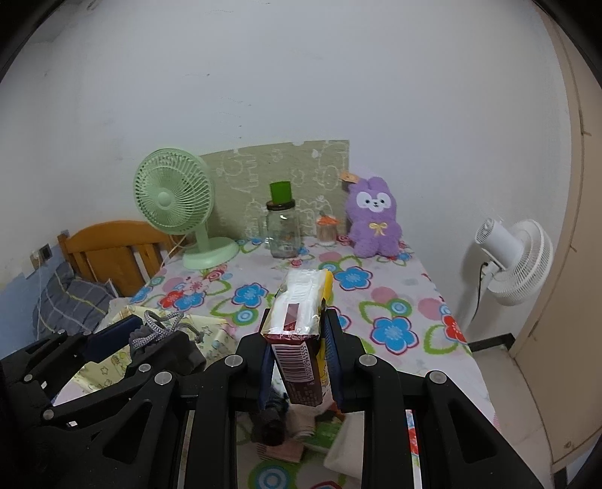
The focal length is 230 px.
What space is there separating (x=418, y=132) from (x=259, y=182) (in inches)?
19.54

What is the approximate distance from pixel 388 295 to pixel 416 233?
1.166 ft

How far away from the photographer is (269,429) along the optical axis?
177 millimetres

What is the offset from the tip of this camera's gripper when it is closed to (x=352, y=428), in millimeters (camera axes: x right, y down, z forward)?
(48, 121, 38)

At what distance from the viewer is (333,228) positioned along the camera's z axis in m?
0.61

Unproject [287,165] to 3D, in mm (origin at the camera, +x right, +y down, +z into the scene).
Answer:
(-33, -261, 621)

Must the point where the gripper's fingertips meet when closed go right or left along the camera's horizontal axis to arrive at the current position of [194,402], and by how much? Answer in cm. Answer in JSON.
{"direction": "left", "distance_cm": 3.7}

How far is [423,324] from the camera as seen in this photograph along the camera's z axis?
1.131 feet

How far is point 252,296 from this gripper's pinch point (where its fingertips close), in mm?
349

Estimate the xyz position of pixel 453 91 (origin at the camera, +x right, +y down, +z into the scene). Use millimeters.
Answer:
(463, -499, 440)

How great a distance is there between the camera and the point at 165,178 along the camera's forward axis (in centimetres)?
42.2

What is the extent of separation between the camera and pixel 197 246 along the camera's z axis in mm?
655

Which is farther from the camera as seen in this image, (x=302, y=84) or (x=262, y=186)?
(x=262, y=186)

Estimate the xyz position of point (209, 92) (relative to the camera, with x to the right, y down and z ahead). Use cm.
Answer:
(-26.4, -48.7, 51.6)

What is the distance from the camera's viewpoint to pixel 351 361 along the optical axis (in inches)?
3.05

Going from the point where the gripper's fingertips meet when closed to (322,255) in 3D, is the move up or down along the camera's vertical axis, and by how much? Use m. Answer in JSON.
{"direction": "up", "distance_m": 0.041}

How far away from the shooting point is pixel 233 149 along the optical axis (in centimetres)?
60.6

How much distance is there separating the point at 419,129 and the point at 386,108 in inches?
4.46

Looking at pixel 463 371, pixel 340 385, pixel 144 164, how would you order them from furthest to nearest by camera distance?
1. pixel 144 164
2. pixel 463 371
3. pixel 340 385

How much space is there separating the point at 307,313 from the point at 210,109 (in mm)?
695

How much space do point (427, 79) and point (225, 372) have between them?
77.4cm

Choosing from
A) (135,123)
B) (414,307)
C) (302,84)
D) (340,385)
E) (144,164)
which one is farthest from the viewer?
(135,123)

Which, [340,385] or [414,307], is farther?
[414,307]

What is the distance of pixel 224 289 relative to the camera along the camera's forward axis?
49.1 centimetres

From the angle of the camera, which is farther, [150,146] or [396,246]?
[150,146]

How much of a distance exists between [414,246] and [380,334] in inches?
18.26

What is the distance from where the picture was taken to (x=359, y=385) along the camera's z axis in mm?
68
